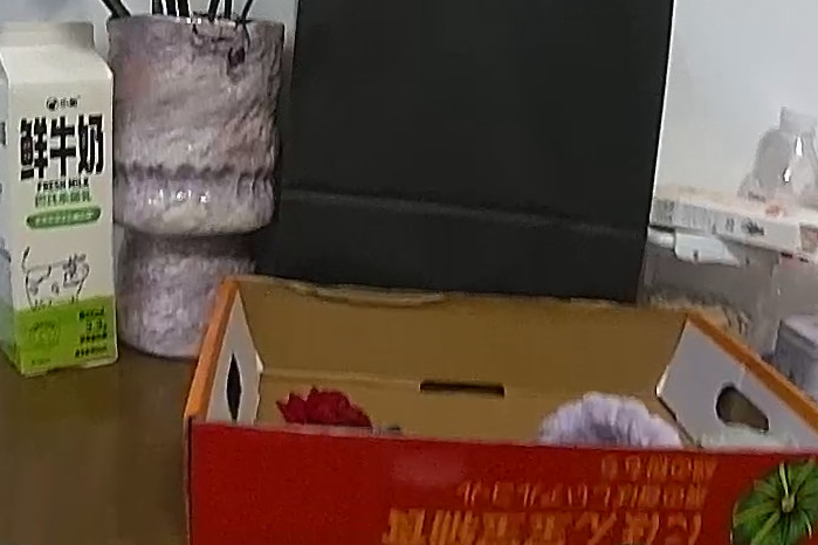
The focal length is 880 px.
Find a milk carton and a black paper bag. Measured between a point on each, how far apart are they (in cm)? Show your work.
Milk carton: pixel (47, 94), depth ≈ 51.8 cm
Black paper bag: pixel (469, 115), depth ≈ 56.0 cm
Gap in the image plane ≈ 27.1 cm
Depth gap = 56.0 - 51.8 = 4.2 cm
Straight-line distance = √(gap in the image plane² + depth gap²) = √(27.1² + 4.2²) = 27.4 cm
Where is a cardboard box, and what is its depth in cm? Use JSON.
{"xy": [462, 373], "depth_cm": 59.5}
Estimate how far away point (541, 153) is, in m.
0.561
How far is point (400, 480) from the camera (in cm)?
36.7
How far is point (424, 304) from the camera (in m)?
0.577
